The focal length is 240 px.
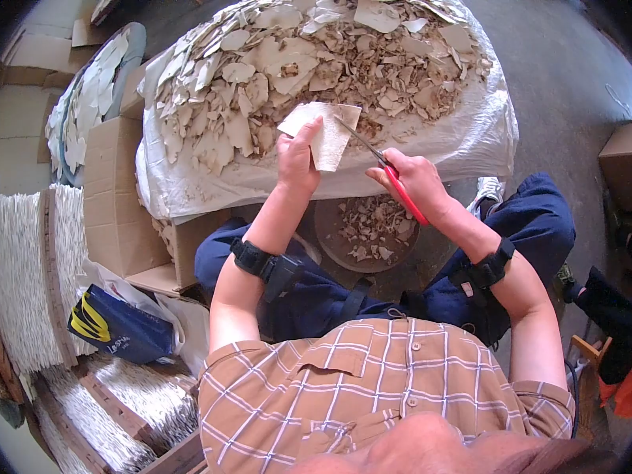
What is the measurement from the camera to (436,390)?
0.188 m

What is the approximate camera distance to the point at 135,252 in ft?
2.451

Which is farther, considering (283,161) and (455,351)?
(283,161)

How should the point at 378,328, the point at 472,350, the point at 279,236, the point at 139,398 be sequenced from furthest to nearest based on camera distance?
the point at 139,398, the point at 279,236, the point at 378,328, the point at 472,350

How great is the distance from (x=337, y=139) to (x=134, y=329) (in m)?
0.777

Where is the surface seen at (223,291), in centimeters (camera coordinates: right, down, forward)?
(-12.9, 7.5, 31.4)

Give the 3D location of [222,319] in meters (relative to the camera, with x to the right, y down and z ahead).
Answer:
(-0.126, 0.110, 0.298)

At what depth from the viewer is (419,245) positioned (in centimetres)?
67.3

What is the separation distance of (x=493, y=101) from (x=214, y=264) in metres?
0.583

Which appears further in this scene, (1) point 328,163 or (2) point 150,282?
(2) point 150,282

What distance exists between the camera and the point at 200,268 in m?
0.361

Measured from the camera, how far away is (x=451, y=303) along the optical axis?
0.362m

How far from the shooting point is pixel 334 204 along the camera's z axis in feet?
2.345

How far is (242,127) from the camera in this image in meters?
0.432

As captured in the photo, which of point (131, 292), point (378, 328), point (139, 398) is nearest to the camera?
point (378, 328)

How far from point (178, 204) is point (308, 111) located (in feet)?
1.400

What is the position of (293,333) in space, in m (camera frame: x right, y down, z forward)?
(-0.038, 0.165, 0.391)

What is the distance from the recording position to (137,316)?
1.916ft

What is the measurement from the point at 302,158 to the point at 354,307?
27.3 cm

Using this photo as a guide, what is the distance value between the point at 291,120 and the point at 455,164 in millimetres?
295

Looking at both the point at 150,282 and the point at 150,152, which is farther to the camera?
the point at 150,282

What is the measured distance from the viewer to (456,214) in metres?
0.270

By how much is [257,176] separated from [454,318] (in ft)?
1.511
